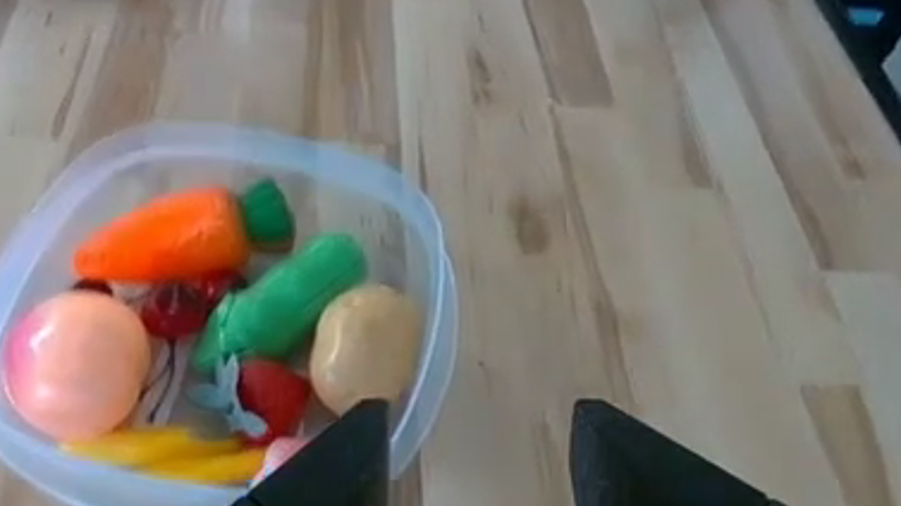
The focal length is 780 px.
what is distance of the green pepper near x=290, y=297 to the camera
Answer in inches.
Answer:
12.6 in
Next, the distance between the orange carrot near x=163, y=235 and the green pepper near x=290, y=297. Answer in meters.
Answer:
0.059 m
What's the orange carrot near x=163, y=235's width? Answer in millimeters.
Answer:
38 mm
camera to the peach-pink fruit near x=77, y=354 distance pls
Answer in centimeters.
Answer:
28.0 cm
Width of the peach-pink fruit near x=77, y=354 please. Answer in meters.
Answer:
0.050 m
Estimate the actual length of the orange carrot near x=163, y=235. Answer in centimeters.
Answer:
9.1 cm
